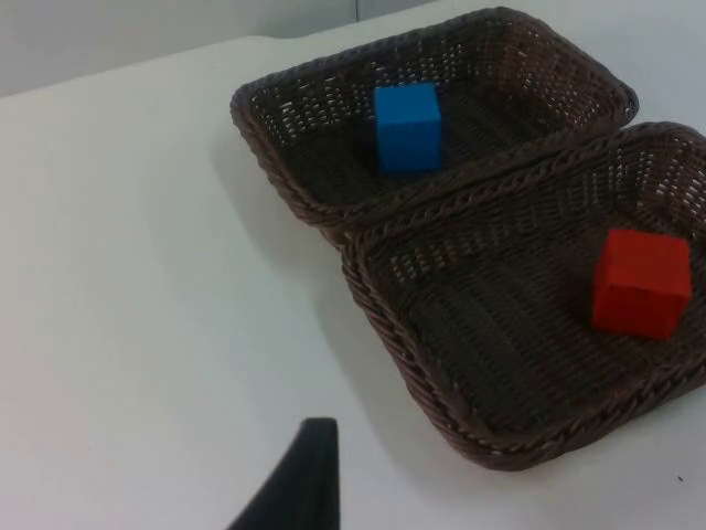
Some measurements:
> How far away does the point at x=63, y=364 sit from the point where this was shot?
Around 47.5 centimeters.
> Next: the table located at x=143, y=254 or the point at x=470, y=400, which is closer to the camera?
The closer one is the point at x=470, y=400.
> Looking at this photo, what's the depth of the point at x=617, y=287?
The camera is 42.6 centimeters from the point at x=617, y=287.
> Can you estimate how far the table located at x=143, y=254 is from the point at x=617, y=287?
It comes to 35.2 centimeters.
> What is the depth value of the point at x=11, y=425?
I'd estimate 44.6 centimeters.
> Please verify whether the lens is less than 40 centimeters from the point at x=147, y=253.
no
